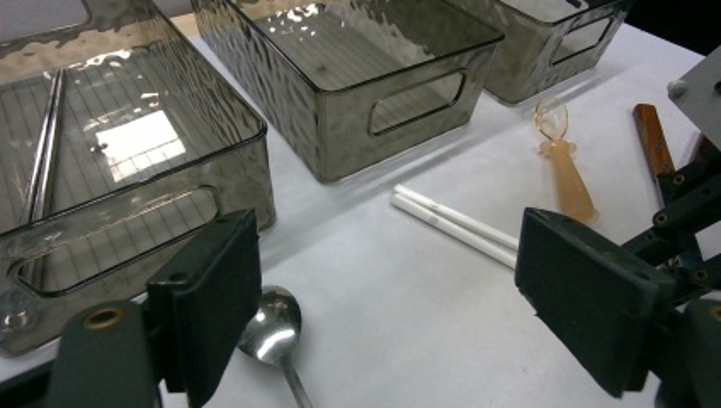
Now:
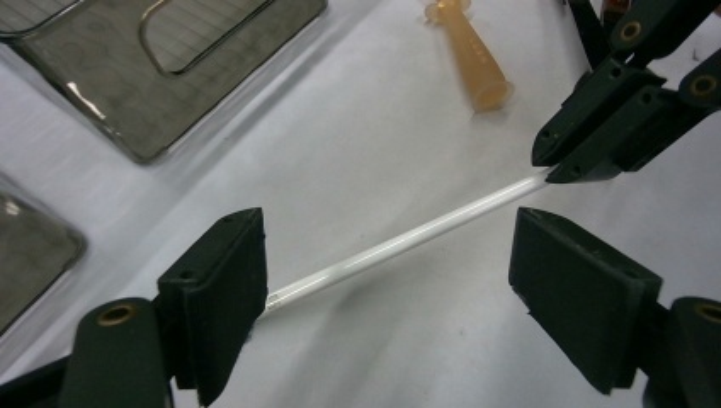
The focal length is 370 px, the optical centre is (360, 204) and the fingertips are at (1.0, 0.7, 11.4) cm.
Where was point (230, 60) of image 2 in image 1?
[401, 135]
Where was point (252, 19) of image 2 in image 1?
[429, 114]
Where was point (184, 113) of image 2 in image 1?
[362, 159]
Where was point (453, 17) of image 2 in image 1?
[560, 155]
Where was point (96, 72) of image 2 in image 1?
[340, 118]
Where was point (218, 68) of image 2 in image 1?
[390, 138]
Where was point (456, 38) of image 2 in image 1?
[560, 170]
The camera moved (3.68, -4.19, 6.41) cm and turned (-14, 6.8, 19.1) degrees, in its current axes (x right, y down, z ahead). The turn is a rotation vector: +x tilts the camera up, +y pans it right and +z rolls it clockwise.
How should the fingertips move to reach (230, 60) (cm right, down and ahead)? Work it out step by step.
Match in image 1: (401, 135)
Lens distortion: small
Corrected for the turn = (401, 135) rotated by (14, -6.8, -19.1) degrees = (316, 34)
Shift in x = 316 - 230 = 86 px
Pixels from centre = 316 - 360 = -44 px
Depth = (focal length * move right - pixels from centre * move ahead) / shift = (370 * 3.68 - (-44) * 6.41) / 86 = (1361.6 - (-282.04)) / 86 = 1643.64 / 86 = 19.1 cm
Right of the camera = (x - centre x) * depth / focal length = (230 - 360) * 19.1 / 370 = -6.7 cm
Down from the camera = (y - centre y) * depth / focal length = (60 - 204) * 19.1 / 370 = -7.4 cm
From the fingertips = (right, down, depth) - fingertips = (-6.7, -7.4, 19.1) - (1.0, 0.7, 11.4) = (-7.7, -8.1, 7.7) cm
Between the fingers? no
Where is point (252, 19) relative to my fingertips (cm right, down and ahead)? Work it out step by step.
Match in image 1: (429, 114)
Lens distortion: small
Corrected for the turn = (429, 114) rotated by (14, -6.8, -19.1) degrees = (338, 1)
Shift in x = 338 - 252 = 86 px
Pixels from centre = 338 - 360 = -22 px
Depth = (focal length * move right - pixels from centre * move ahead) / shift = (370 * 3.68 - (-22) * 6.41) / 86 = (1361.6 - (-141.02)) / 86 = 1502.62 / 86 = 17.5 cm
Right of the camera = (x - centre x) * depth / focal length = (252 - 360) * 17.5 / 370 = -5.1 cm
Down from the camera = (y - centre y) * depth / focal length = (19 - 204) * 17.5 / 370 = -8.8 cm
From the fingertips = (right, down, depth) - fingertips = (-5.1, -8.8, 17.5) - (1.0, 0.7, 11.4) = (-6.1, -9.5, 6.1) cm
Between the fingers? no
